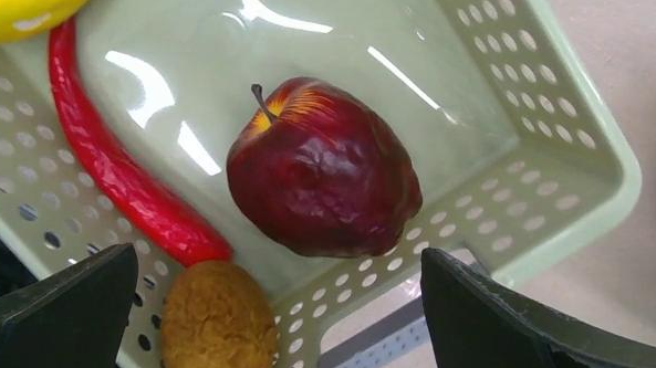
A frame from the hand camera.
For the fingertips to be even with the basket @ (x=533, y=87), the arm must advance 0.07 metres.
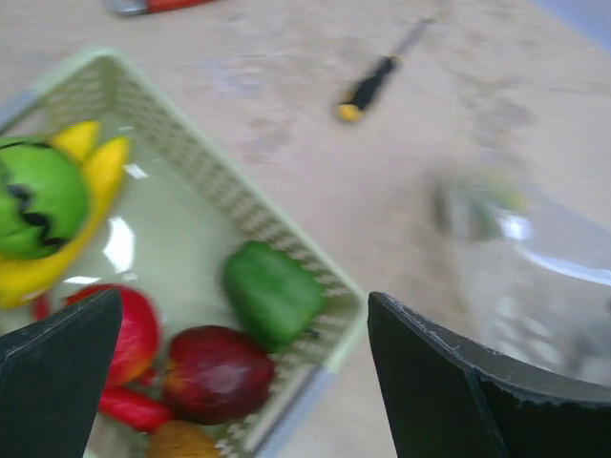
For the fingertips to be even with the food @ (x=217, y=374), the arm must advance 0.04 metres.
